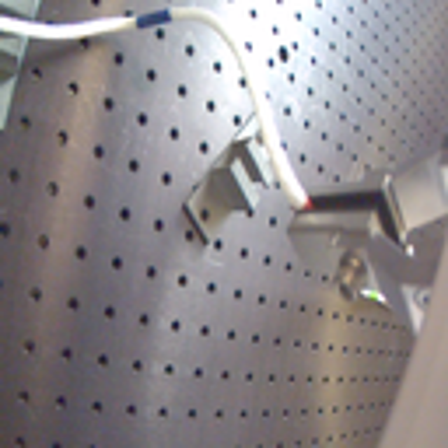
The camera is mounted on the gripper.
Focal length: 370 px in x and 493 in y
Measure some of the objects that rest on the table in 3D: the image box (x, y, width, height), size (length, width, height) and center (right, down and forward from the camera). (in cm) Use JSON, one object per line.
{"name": "gray metal bracket", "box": [186, 119, 87, 123], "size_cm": [7.8, 3.9, 2.9], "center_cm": [1.1, -2.3, 26.3]}

